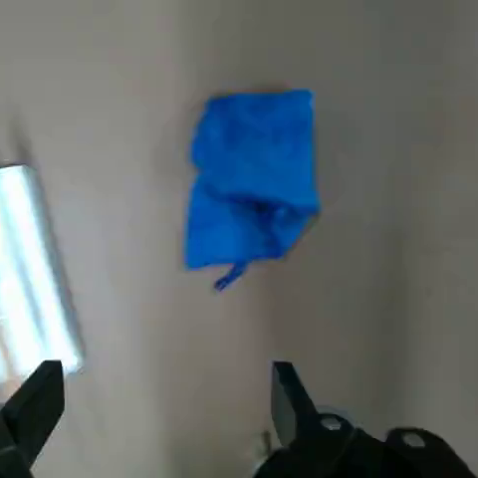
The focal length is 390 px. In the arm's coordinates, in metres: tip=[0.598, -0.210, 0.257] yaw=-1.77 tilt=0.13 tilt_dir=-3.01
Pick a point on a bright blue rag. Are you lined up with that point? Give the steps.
Bright blue rag: pixel (255, 198)
Going straight down, the gripper lands at: (175, 231)
Offset right in the image ≈ 0.081 m
Offset up in the image ≈ 0.036 m
Image right, in the arm's axes = (cos(yaw), sin(yaw)) = (cos(-1.77), sin(-1.77)) = (-0.198, -0.980)
Image up, in the arm's axes = (-sin(yaw), cos(yaw)) = (0.980, -0.198)
Move = offset right * image right + offset up * image up = 0.081 * (-0.198, -0.980) + 0.036 * (0.980, -0.198) = (0.019, -0.087) m
Goal = tip + move = (0.598, -0.210) + (0.019, -0.087) = (0.617, -0.297) m
Length of the move = sqrt(0.019^2 + (-0.087)^2) = 0.089 m
Lined up (within 0.02 m)? 0.089 >= 0.02, so no
